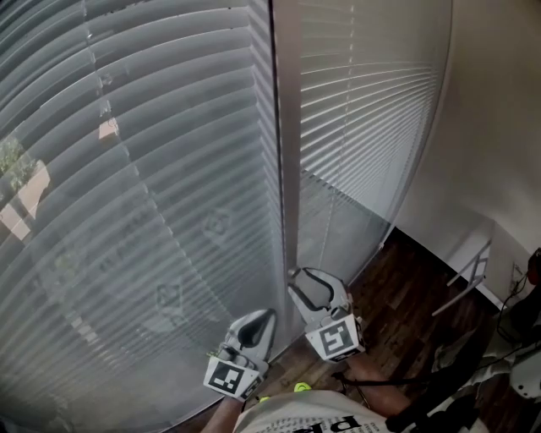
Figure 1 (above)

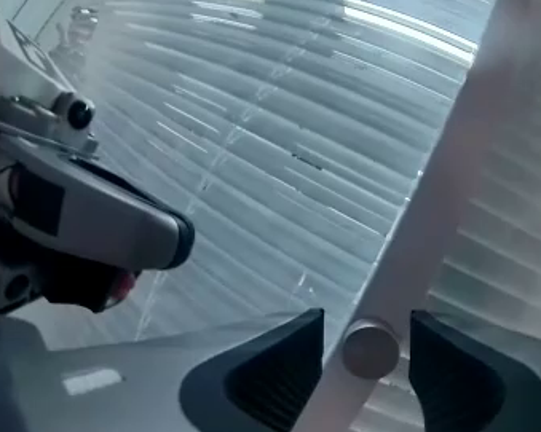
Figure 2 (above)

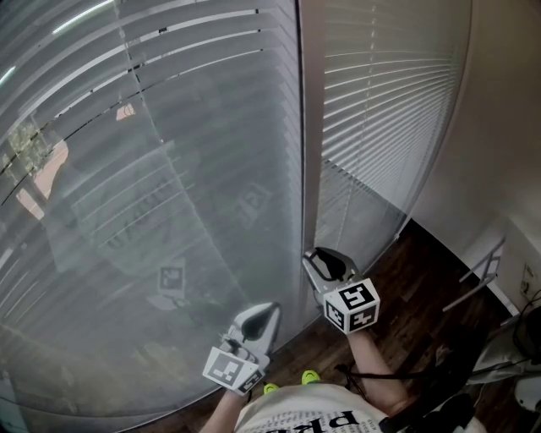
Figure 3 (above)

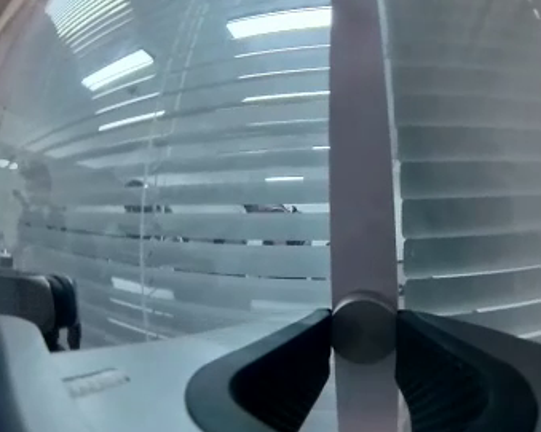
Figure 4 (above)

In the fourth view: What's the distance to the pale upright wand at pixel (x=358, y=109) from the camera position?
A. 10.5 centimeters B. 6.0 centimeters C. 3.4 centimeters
A
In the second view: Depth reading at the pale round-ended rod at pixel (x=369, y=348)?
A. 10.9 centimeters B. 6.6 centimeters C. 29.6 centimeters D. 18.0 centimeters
A
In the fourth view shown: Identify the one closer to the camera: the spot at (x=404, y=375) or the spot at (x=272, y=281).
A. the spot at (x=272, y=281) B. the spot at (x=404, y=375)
B
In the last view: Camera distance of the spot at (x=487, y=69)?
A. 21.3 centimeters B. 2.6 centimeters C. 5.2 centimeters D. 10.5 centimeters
D
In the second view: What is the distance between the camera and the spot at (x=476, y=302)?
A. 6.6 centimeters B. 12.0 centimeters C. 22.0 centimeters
B
